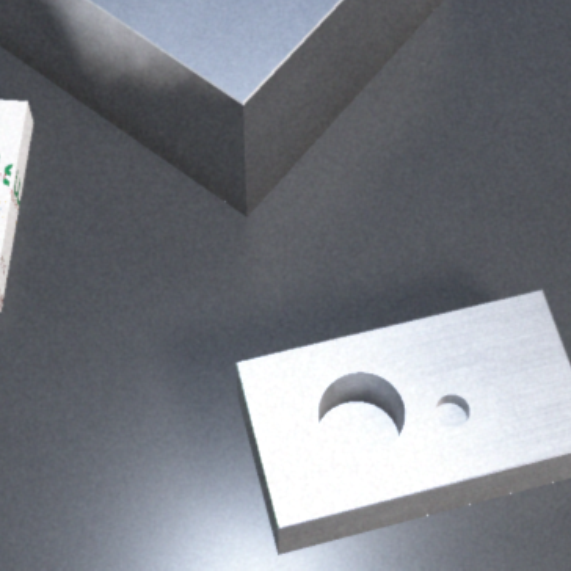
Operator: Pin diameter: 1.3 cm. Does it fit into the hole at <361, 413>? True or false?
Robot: true
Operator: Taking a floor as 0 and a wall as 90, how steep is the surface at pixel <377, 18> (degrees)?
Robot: 90 degrees
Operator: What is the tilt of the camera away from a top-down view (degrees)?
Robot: 26 degrees
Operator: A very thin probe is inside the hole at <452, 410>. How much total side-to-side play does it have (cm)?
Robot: 1.0 cm
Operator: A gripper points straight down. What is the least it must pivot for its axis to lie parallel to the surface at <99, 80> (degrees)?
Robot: 0 degrees
